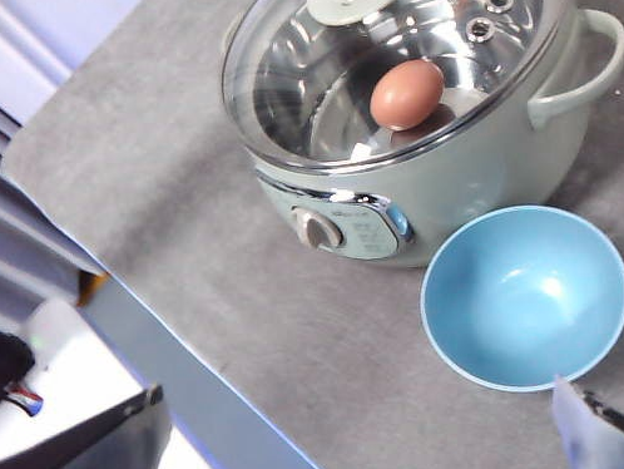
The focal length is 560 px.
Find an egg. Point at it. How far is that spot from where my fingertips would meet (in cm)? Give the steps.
Where the fingertips would meet: at (366, 400), depth ~ 13.4 cm
Egg: at (406, 94), depth ~ 40.4 cm
Ahead = object depth - fingertip depth = 40.4 - 13.4 = 27.0 cm
Right of the fingertips ~ 2.8 cm
Down from the fingertips ~ -16.7 cm
Distance = sqrt(ahead**2 + right**2 + down**2) = sqrt(27.0**2 + 2.8**2 + (-16.7)**2) = 31.9 cm
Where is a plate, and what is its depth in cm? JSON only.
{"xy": [526, 297], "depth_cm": 38.8}
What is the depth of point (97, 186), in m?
0.646
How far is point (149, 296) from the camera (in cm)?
53.7
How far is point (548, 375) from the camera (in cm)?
35.0
